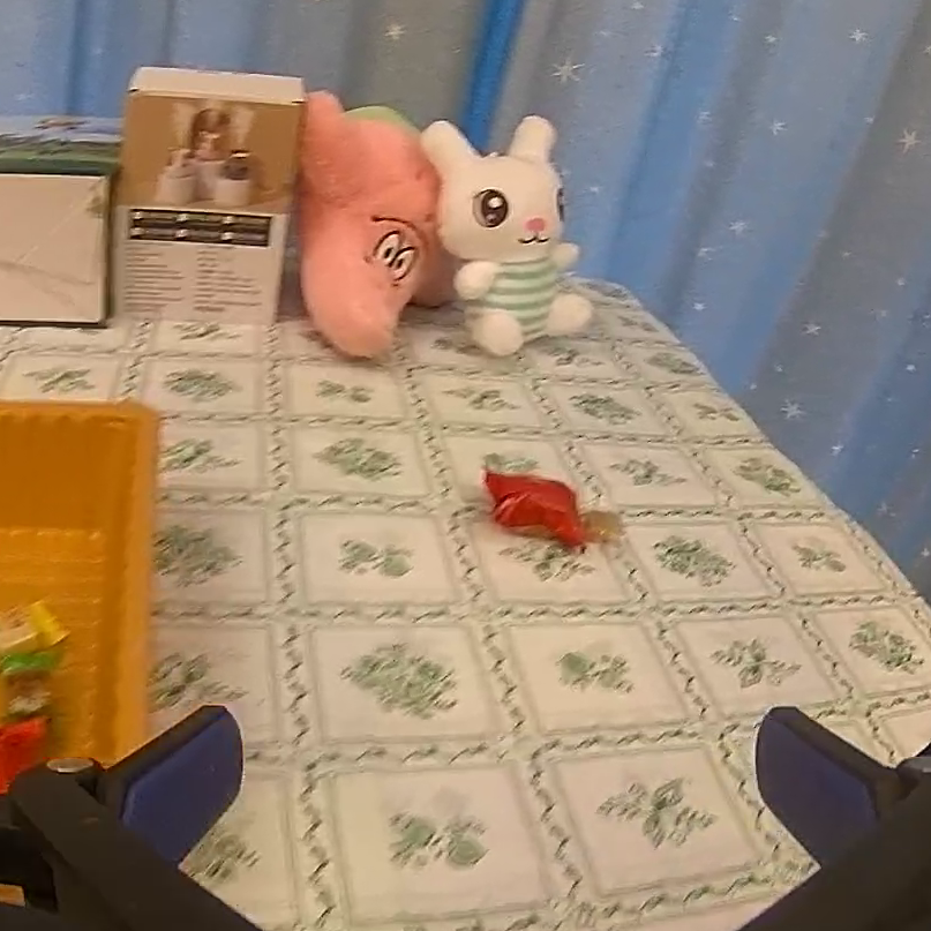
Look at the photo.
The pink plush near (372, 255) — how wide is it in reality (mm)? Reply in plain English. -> The pink plush near (372, 255) is approximately 109 mm in width.
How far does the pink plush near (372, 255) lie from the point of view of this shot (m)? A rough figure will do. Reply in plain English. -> In camera coordinates, the pink plush near (372, 255) has a depth of 0.64 m.
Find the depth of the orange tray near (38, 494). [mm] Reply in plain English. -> The range from the camera to the orange tray near (38, 494) is 405 mm.
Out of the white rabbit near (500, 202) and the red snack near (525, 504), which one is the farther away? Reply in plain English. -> Looking at the white rabbit near (500, 202) and the red snack near (525, 504), the one further back is the white rabbit.
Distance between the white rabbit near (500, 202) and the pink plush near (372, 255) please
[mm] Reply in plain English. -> Measured in 3D, the distance from the white rabbit near (500, 202) to the pink plush near (372, 255) is 106 mm.
